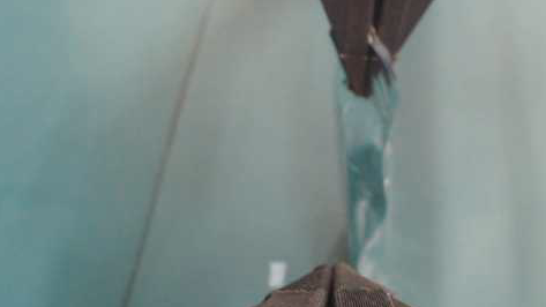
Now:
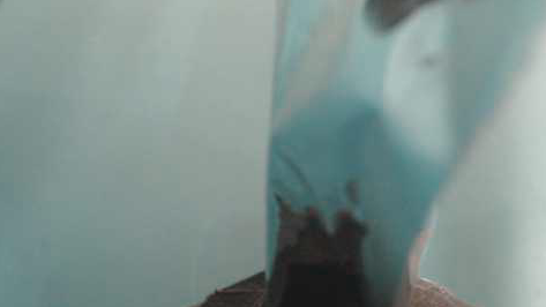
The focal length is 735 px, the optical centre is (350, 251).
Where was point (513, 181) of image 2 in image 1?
[438, 224]
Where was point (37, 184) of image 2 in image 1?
[216, 242]
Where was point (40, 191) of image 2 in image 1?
[218, 245]
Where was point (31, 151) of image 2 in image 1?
[211, 229]
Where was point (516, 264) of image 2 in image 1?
[440, 260]
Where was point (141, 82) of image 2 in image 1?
[257, 194]
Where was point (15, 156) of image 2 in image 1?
[204, 231]
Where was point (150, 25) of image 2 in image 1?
[259, 168]
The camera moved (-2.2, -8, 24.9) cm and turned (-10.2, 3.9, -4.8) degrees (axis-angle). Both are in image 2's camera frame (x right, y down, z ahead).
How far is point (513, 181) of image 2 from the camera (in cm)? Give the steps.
Match in image 1: (438, 224)
Lens distortion: small
Corrected for the turn = (438, 224) rotated by (10.2, -3.9, 4.8) degrees = (396, 97)
Disparity in x = 396 − 513 = -117 px
Pixels from centre = 396 − 350 = 46 px
Depth = (focal length × move right − pixels from centre × move ahead) / disparity = (735 × (-2.2) − 46 × 24.9) / (-117) = (-1617 − 1145.4) / (-117) = -2762.4 / (-117) = 23.6 cm
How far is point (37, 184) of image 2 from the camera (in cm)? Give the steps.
Match in image 1: (216, 242)
Lens distortion: small
Corrected for the turn = (216, 242) rotated by (10.2, -3.9, 4.8) degrees = (167, 95)
Disparity in x = 167 − 37 = 130 px
Pixels from centre = 167 − 350 = -183 px
Depth = (focal length × move right − pixels from centre × move ahead) / disparity = (735 × (-2.2) − (-183) × 24.9) / 130 = (-1617 − (-4556.7)) / 130 = 2939.7 / 130 = 22.6 cm
